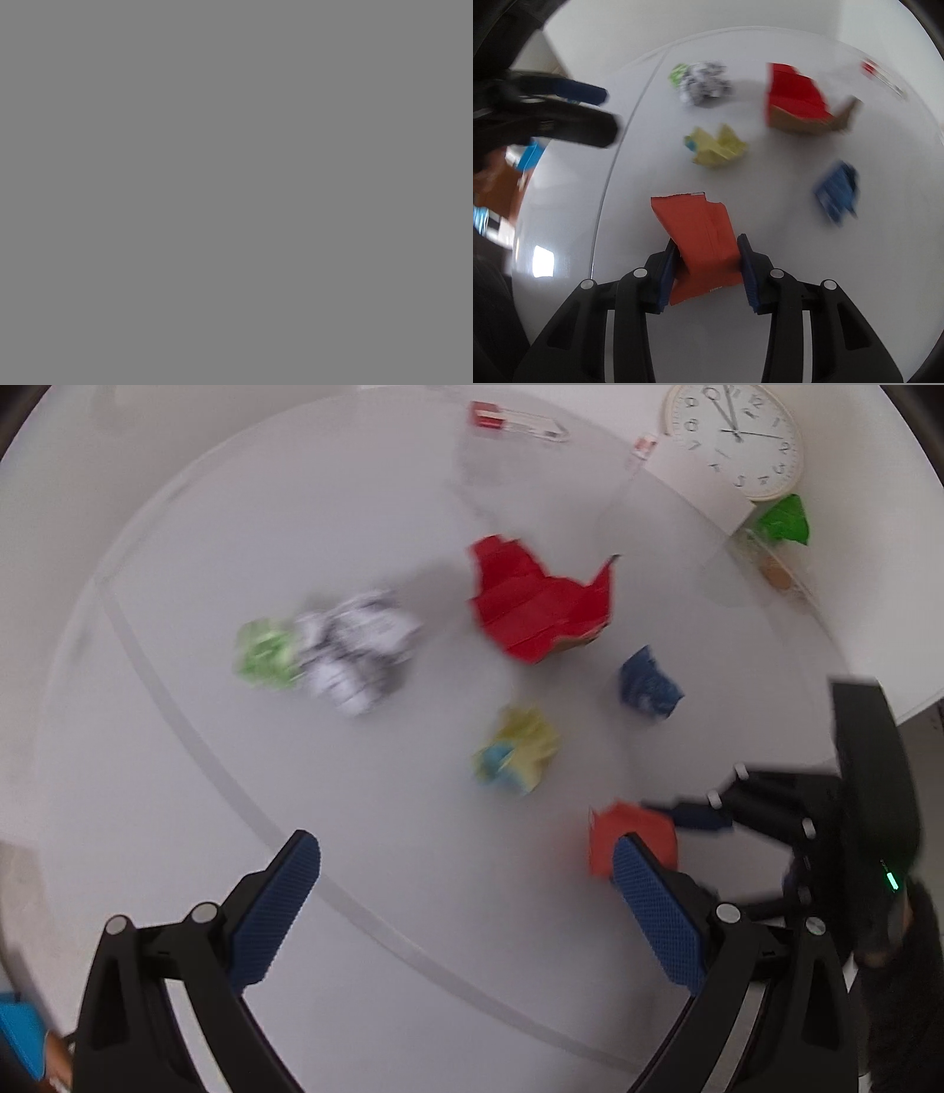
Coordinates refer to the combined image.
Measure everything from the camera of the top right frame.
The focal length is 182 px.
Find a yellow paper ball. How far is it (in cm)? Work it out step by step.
Pixel: (716, 147)
Edge pixels: (694, 153), (735, 133)
Size in pixels = √((735 - 694)² + (153 - 133)²) = 46 px
Physical size ≈ 4.2 cm
Depth = focal length × physical size / size in pixels = 182 × 4.2 / 46 = 16.6 cm
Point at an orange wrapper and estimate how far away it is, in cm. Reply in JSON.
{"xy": [702, 235], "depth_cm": 10.2}
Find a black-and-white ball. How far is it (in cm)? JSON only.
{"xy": [702, 82], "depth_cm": 19.1}
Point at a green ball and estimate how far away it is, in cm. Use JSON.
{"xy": [677, 73], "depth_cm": 22.3}
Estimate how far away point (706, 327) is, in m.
0.11
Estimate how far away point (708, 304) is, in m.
0.12
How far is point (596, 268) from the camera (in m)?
0.14
